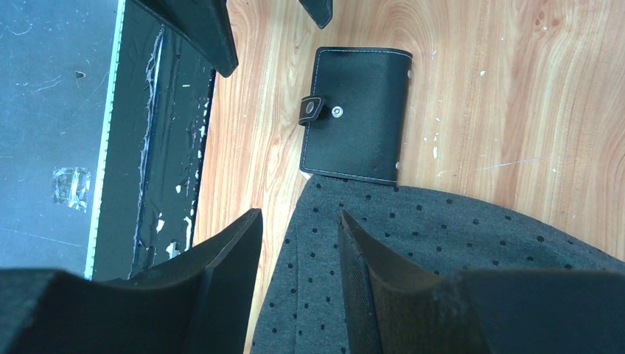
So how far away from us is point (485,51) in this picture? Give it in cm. 24.4 cm.
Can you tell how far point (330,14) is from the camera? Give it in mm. 218 mm.
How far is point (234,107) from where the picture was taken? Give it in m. 0.305 m.
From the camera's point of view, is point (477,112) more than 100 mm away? Yes.
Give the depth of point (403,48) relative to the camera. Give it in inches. 10.3 in.
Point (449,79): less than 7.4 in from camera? No.
